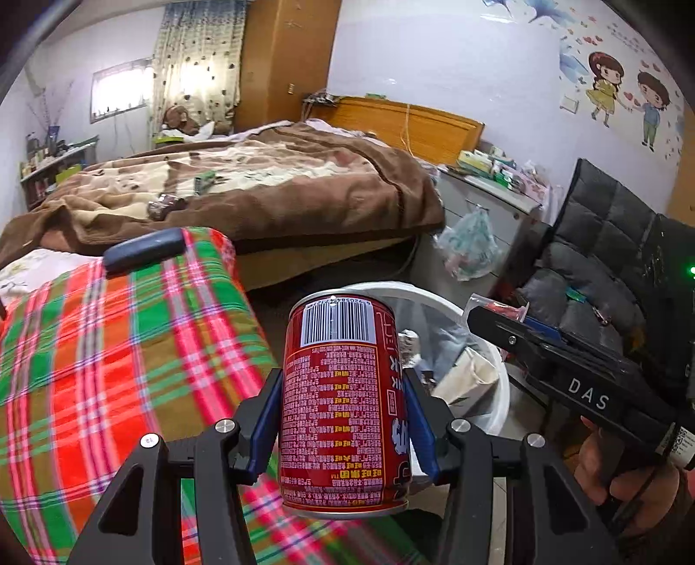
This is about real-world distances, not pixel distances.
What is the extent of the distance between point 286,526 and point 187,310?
0.234 m

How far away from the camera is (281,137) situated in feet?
4.666

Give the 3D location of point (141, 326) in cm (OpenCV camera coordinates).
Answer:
(-22.4, 2.4, 23.2)

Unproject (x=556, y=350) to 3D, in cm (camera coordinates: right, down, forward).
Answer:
(8.9, 1.9, 8.5)

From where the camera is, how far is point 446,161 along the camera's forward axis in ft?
3.745

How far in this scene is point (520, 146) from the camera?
35.23 inches

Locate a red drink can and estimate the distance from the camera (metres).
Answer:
(343, 404), 0.082 metres

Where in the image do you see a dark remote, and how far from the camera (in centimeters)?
[146, 250], 30.7 centimeters

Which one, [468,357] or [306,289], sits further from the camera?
[306,289]

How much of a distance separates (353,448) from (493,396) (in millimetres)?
236

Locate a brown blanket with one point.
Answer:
[261,183]

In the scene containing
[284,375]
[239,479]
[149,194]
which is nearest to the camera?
[239,479]

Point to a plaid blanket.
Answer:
[109,348]

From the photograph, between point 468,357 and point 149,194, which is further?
point 149,194

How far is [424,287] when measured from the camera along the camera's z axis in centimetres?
118.0

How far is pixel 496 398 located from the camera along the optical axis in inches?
9.25

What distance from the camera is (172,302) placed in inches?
10.43

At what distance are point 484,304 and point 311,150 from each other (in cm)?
133.2

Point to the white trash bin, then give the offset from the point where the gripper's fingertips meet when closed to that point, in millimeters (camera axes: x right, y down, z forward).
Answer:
(500, 391), offset (164, 57, 106)

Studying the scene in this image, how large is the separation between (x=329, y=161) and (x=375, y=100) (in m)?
0.821

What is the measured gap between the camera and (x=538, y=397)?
764 millimetres

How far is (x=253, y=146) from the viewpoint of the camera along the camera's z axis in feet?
4.196
